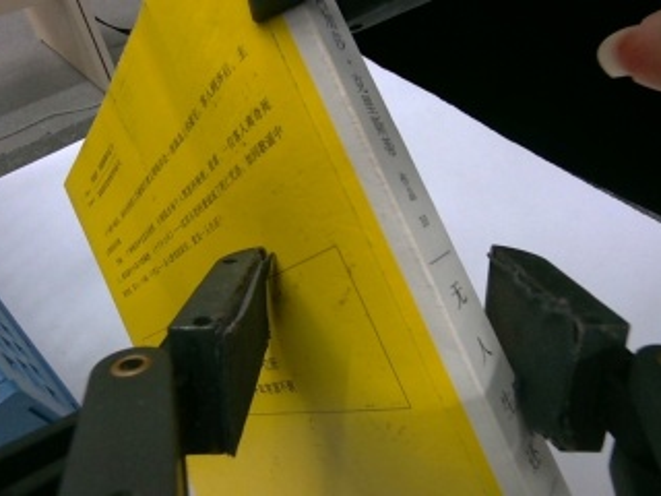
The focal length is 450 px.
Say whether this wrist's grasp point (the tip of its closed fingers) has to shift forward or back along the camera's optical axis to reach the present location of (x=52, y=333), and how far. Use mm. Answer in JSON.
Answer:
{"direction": "forward", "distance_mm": 156}

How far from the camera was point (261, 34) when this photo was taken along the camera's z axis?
8.3 cm

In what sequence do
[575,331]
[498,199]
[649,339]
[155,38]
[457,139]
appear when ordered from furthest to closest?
[457,139] → [498,199] → [649,339] → [155,38] → [575,331]

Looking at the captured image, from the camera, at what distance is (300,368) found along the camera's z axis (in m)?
0.10

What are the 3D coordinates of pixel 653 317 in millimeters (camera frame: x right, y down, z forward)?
(205, 44, 276)

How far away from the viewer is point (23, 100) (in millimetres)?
1559

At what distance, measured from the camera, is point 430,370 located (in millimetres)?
78

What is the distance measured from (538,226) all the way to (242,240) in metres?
0.28

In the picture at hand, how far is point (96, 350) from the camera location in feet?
0.86

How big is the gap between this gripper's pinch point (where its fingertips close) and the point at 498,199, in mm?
258

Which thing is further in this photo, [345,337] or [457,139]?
[457,139]

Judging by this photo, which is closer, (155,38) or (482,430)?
(482,430)

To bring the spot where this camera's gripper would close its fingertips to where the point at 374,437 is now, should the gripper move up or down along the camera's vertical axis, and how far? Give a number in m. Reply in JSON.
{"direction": "down", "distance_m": 0.031}

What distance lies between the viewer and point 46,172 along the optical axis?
1.177 ft

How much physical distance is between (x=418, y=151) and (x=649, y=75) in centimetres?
30.5

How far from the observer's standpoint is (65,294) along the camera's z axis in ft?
0.94

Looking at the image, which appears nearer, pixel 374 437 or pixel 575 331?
pixel 575 331

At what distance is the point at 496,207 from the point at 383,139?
28.1 cm

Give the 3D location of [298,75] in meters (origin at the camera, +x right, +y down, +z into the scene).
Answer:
(-0.006, -0.031, 0.081)

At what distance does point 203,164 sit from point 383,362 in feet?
0.21

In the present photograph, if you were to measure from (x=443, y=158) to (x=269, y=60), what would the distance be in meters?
0.30

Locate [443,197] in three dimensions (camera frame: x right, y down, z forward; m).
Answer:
(0.086, -0.039, 0.341)

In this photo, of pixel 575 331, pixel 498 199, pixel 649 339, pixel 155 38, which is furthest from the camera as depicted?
pixel 498 199

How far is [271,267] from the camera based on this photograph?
0.10 metres

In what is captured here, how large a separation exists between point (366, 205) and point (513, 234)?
26.9 centimetres

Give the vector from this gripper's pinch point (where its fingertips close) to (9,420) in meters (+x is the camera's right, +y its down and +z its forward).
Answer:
(-0.128, 0.054, 0.049)

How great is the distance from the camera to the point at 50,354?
26.1 centimetres
